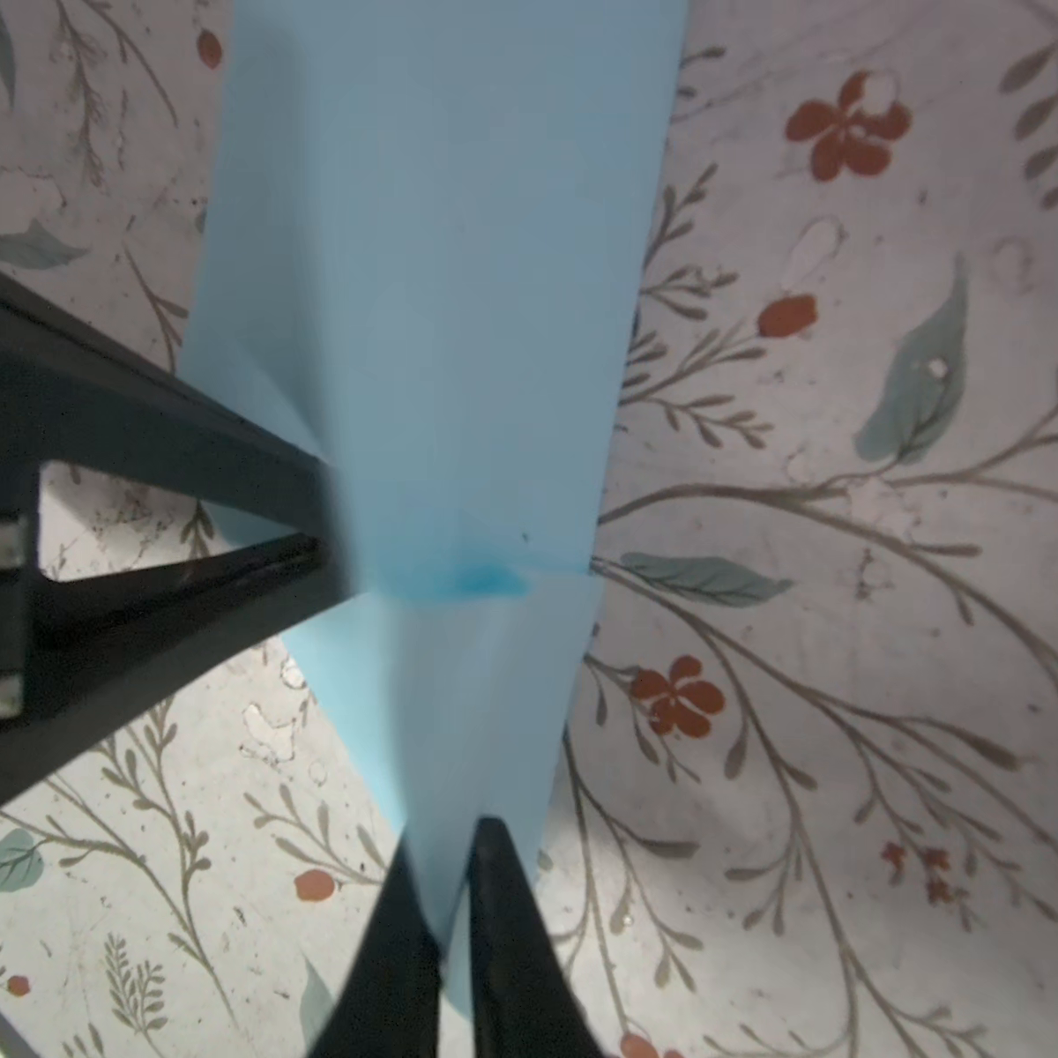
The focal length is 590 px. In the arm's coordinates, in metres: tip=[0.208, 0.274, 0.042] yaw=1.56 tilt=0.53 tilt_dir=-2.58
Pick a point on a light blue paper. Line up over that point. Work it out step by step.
Light blue paper: pixel (341, 284)
Going straight down, the gripper lands at: (496, 771)
Gap right in the image ≈ -0.032 m
Gap up in the image ≈ 0.096 m
Image right, in the arm's axes = (cos(yaw), sin(yaw)) = (cos(1.56), sin(1.56)) = (0.011, 1.000)
Image up, in the arm's axes = (-sin(yaw), cos(yaw)) = (-1.000, 0.011)
Move = gap right · image right + gap up · image up = -0.032 · (0.011, 1.000) + 0.096 · (-1.000, 0.011) = (-0.096, -0.031) m
Target = tip + move = (0.208, 0.274) + (-0.096, -0.031) = (0.112, 0.243) m
Length of the move = √((-0.096)² + (-0.031)²) = 0.101 m
Lined up before moving (within 0.02 m)? 0.101 ≥ 0.02, so no
